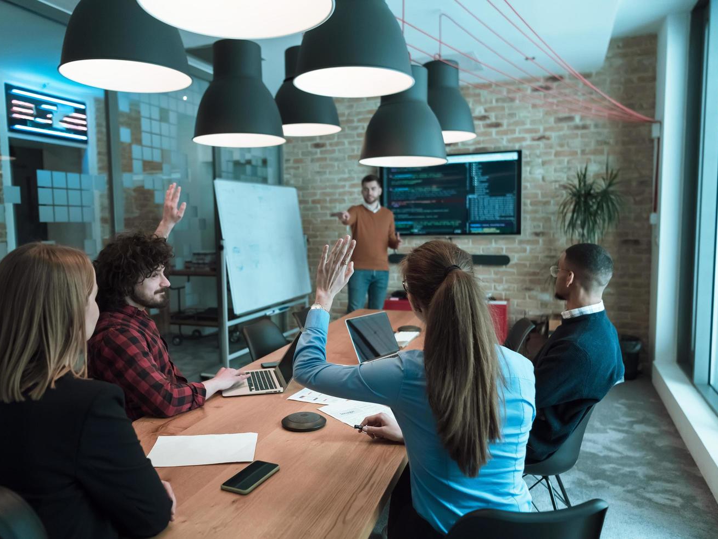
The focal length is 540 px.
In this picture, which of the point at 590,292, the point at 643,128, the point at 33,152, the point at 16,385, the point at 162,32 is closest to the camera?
the point at 16,385

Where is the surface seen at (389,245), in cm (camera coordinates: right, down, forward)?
(30, -24, 536)

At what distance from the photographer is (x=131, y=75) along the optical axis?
5.70ft

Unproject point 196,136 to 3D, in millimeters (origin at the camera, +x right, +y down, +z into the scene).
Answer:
(-694, -568, 2306)

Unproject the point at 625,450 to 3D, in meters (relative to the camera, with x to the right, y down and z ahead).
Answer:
(1.61, 1.09, 3.32)

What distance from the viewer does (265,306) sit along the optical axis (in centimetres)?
508

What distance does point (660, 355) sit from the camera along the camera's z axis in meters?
4.55

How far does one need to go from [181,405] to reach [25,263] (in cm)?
90

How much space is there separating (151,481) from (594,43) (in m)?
4.57

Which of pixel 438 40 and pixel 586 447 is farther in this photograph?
pixel 438 40

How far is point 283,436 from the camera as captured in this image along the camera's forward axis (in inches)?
67.1

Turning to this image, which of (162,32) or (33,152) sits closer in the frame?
(162,32)

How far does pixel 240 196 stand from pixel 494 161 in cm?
251

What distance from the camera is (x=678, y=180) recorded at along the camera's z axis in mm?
4319

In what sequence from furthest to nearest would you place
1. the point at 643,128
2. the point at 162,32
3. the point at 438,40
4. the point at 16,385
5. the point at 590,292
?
the point at 643,128, the point at 438,40, the point at 590,292, the point at 162,32, the point at 16,385

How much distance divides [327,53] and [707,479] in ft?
9.38

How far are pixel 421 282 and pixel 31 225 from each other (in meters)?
2.91

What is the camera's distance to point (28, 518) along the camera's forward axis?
90cm

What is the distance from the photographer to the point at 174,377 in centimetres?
207

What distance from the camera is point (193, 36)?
4251 mm

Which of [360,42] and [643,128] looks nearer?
[360,42]

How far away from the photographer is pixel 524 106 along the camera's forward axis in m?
5.33

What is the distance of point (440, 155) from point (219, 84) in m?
1.06
